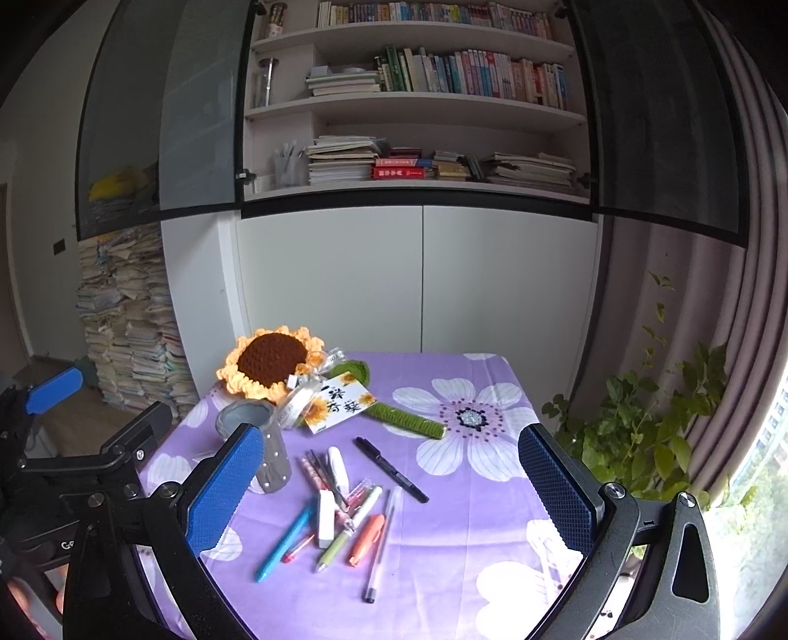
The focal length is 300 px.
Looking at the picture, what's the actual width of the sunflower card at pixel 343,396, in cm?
roughly 10.4 cm

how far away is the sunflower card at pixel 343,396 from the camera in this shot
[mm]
Approximately 462 mm.

